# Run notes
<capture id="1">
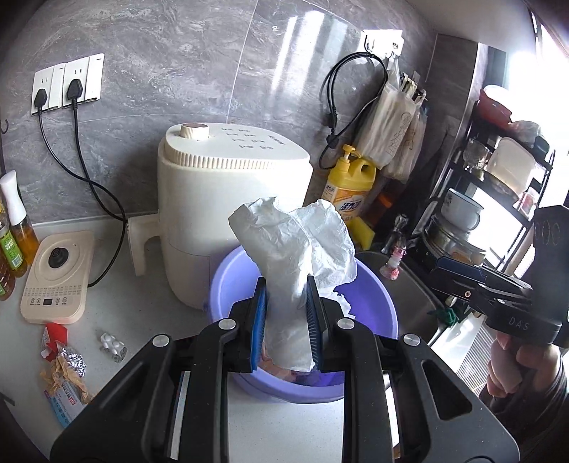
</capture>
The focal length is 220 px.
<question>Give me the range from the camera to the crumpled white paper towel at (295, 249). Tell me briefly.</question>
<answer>It's about 4.2 inches away.</answer>
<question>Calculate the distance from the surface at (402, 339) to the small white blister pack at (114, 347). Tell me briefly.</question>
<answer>Somewhere around 14.5 inches.</answer>
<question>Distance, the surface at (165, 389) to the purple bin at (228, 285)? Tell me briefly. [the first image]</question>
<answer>Around 6.6 inches, point to point.</answer>
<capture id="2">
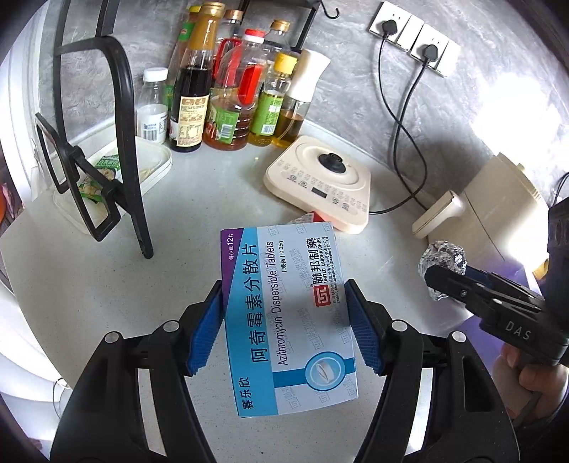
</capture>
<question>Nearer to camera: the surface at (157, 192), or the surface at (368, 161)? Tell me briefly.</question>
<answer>The surface at (157, 192) is closer.</answer>
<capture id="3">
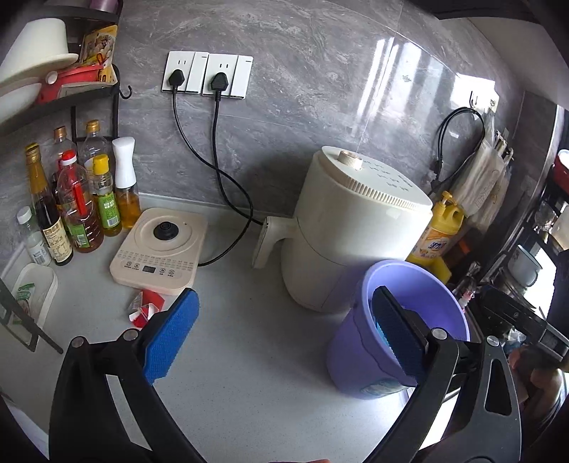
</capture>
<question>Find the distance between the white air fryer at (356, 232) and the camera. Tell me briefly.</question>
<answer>Roughly 11.0 inches.</answer>
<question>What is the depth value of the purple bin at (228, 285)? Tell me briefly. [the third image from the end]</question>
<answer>The purple bin at (228, 285) sits about 8.3 inches away.</answer>
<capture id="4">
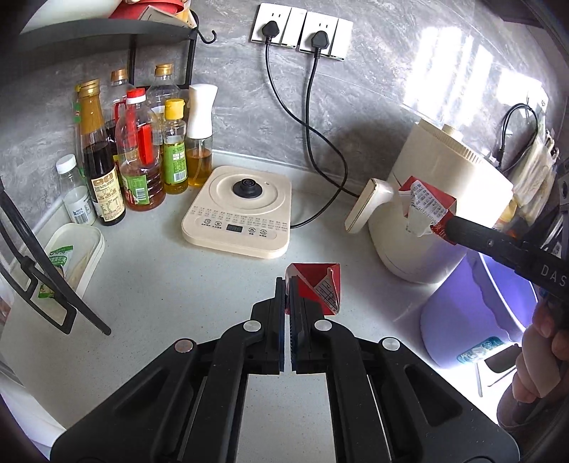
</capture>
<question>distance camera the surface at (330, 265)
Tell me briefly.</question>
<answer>I'd estimate 5.4 inches.</answer>
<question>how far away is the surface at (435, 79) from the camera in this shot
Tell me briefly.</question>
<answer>Close to 11.7 inches.</answer>
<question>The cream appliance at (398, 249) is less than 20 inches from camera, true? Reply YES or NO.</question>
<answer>YES</answer>
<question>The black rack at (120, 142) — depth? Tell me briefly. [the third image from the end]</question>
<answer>That's 4.0 inches.</answer>
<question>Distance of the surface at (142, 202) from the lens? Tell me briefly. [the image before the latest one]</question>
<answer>Close to 18.2 inches.</answer>
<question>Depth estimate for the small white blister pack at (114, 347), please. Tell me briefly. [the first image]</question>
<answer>8.6 inches or so.</answer>
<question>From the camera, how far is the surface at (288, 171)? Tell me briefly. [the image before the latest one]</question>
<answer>Close to 18.6 inches.</answer>
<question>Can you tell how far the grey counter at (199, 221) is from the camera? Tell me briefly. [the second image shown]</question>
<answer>Looks like 10.0 inches.</answer>
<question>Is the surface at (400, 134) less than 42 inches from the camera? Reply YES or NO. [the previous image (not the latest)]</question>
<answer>YES</answer>
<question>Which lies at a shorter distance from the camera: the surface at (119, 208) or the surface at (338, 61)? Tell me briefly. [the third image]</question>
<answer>The surface at (338, 61) is in front.</answer>
